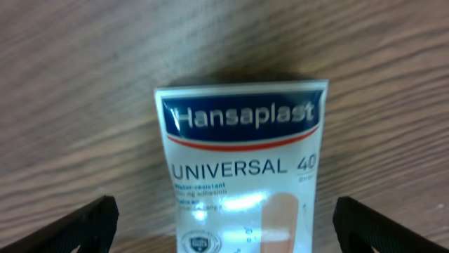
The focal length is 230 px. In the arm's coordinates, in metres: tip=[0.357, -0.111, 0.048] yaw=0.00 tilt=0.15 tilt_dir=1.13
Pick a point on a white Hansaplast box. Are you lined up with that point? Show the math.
White Hansaplast box: pixel (241, 161)
Where the gripper would land: (220, 187)
Gap right in the picture ≈ 0.010 m
Gap up in the picture ≈ 0.013 m
Picture right, in the arm's axes = (cos(yaw), sin(yaw)) = (cos(0.00), sin(0.00)) = (1.000, 0.000)
Picture up, in the arm's axes = (-sin(yaw), cos(yaw)) = (0.000, 1.000)
Move = gap right · picture right + gap up · picture up = 0.010 · (1.000, 0.000) + 0.013 · (0.000, 1.000) = (0.010, 0.013) m
Goal = tip + move = (0.357, -0.111) + (0.010, 0.013) = (0.367, -0.098) m
Distance to move = √(0.010² + 0.013²) = 0.016 m
Lined up (within 0.02 m)? 0.016 < 0.02, so yes
